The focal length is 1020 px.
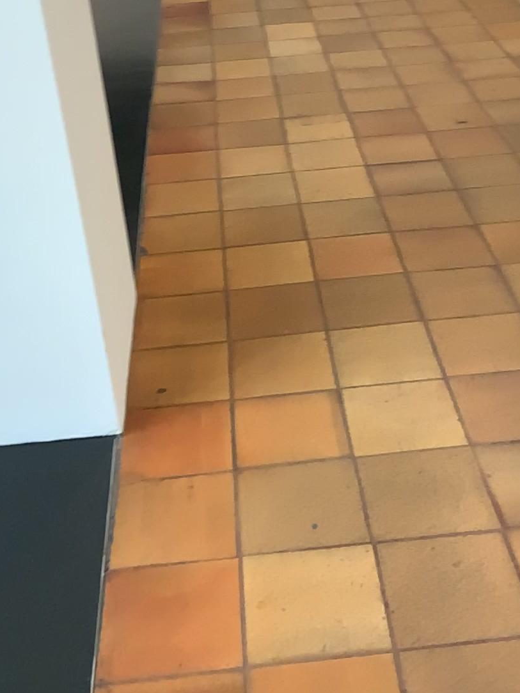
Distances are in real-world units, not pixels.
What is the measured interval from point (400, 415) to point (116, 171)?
5.29 feet

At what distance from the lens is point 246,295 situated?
9.06ft

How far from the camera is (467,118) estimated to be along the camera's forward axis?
3.73 meters

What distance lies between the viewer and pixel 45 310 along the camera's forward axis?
6.76 feet

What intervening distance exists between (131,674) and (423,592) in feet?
1.72

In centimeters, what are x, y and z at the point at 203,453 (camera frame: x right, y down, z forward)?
(-12, 23, 222)

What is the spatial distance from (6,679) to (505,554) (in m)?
0.91

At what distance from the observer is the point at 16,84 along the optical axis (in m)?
1.82

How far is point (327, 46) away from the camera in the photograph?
4508mm

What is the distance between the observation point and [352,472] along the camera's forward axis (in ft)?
7.00

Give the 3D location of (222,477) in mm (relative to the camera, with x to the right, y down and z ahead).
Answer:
(-77, 272, 2154)

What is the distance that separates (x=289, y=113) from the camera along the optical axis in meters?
3.86

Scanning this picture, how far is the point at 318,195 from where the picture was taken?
325 cm

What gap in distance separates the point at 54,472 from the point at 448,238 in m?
1.37

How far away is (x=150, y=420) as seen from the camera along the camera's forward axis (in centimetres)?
233

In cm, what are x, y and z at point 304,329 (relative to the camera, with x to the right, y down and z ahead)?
(11, -4, 260)
